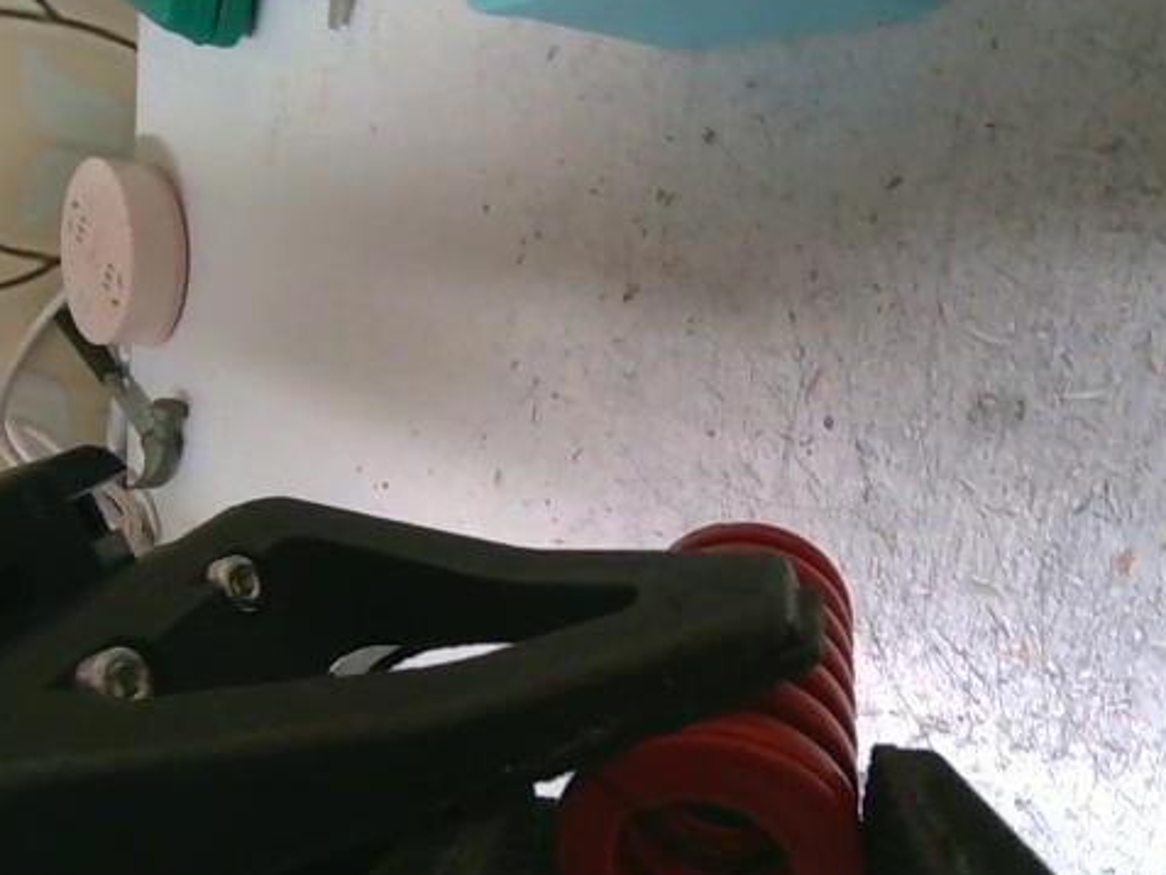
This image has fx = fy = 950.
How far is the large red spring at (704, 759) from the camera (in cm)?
9.7
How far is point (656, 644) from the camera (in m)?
0.089
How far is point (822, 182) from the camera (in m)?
0.261
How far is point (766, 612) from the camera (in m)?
0.093
